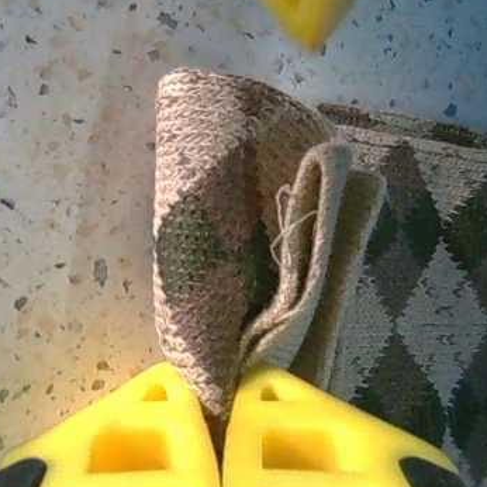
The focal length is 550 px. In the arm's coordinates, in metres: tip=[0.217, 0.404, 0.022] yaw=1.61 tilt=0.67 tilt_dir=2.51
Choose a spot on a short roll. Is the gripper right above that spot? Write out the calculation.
Short roll: pixel (225, 230)
Where the gripper would land: (193, 379)
Gap right in the picture ≈ -0.003 m
Gap up in the picture ≈ 0.029 m
Picture right, in the arm's axes = (cos(yaw), sin(yaw)) = (cos(1.61), sin(1.61)) = (-0.039, 0.999)
Picture up, in the arm's axes = (-sin(yaw), cos(yaw)) = (-0.999, -0.039)
Move = gap right × picture right + gap up × picture up = -0.003 × (-0.039, 0.999) + 0.029 × (-0.999, -0.039) = (-0.029, -0.004) m
Target = tip + move = (0.217, 0.404) + (-0.029, -0.004) = (0.188, 0.400) m
Length of the move = √((-0.029)² + (-0.004)²) = 0.029 m
Lined up (within 0.02 m)? 0.029 ≥ 0.02, so no
